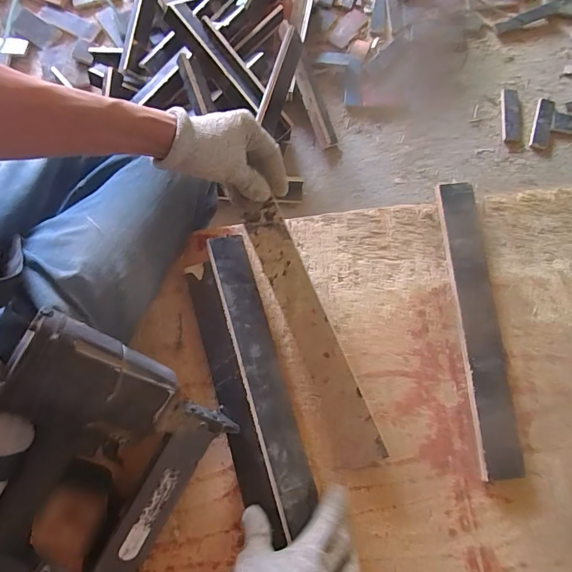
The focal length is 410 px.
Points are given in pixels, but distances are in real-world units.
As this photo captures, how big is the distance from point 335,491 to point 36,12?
1.727 meters

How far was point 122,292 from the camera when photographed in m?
0.461

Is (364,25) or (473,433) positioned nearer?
(473,433)

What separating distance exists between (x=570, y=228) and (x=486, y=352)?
0.218 meters

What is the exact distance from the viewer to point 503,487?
47.3cm

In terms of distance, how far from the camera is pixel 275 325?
53.2cm

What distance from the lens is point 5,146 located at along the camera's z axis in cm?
35.0

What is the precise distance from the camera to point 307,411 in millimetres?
506

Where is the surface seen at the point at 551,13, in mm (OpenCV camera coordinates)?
(889, -911, 1372)

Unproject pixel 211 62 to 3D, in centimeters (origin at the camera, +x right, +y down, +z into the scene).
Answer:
(-21.9, -65.3, 119.7)

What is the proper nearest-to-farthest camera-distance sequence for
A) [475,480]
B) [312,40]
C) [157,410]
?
[157,410]
[475,480]
[312,40]

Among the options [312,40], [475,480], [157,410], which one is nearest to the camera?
[157,410]

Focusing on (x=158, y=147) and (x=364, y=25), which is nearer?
(x=158, y=147)

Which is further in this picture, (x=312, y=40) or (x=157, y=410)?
(x=312, y=40)

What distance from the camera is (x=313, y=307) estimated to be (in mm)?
484

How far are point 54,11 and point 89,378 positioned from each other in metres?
1.563

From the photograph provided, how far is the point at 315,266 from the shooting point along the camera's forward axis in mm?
549

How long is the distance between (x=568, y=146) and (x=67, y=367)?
151.2cm

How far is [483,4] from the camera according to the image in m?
1.385

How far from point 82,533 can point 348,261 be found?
45.2 cm

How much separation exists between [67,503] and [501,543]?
1.632 ft

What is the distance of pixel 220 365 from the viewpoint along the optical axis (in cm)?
50.7

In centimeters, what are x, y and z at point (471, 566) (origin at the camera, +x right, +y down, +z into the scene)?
(21.0, 31.6, 46.3)
